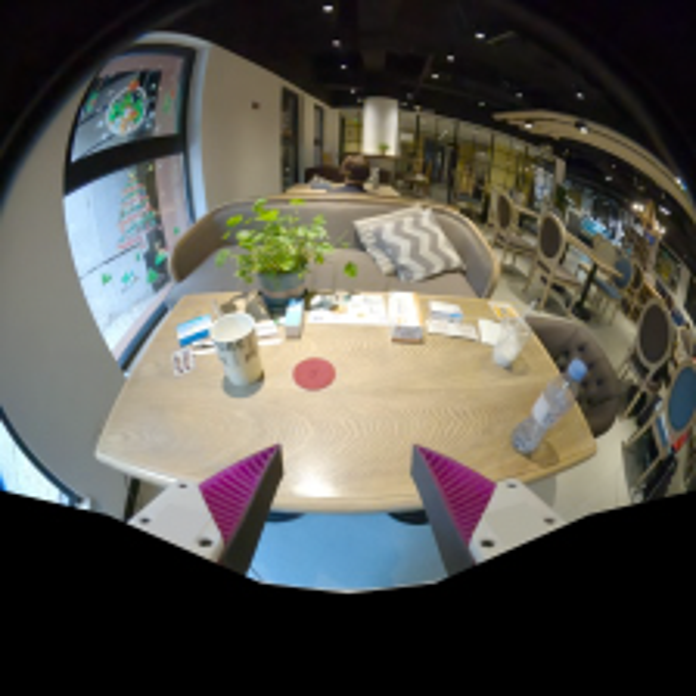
Q: Given the green potted plant seen at (284, 247) and the striped cushion seen at (405, 243), return the one closer to the camera.
A: green potted plant
Q: distance from camera to the small red round coaster seen at (315, 374)? Measure in millimeters.
A: 575
Q: How far into the scene is the point at (119, 318), counting from the camera? Measure in millimeters.
A: 1044
